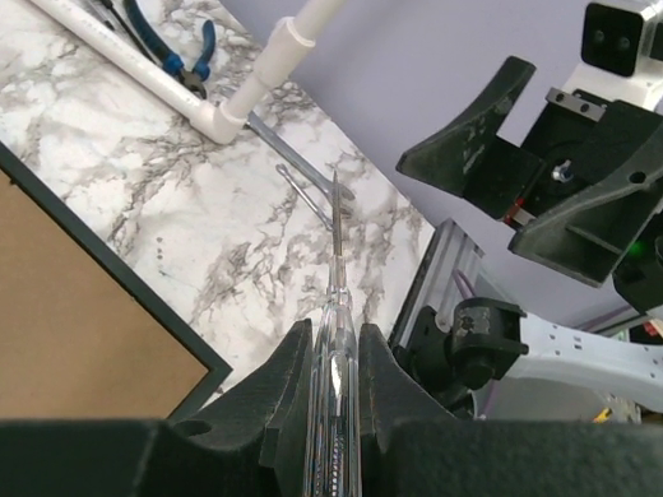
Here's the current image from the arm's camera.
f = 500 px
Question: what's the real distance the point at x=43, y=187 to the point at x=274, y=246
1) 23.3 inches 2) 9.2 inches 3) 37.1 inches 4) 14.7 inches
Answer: 2) 9.2 inches

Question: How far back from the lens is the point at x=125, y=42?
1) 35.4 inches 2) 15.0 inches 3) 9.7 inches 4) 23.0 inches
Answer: 4) 23.0 inches

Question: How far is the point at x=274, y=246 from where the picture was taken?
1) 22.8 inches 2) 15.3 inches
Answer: 1) 22.8 inches

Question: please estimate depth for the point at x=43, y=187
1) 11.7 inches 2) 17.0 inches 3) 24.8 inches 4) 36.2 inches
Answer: 2) 17.0 inches

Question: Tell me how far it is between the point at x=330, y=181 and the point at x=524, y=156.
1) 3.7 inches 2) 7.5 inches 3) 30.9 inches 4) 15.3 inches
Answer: 4) 15.3 inches

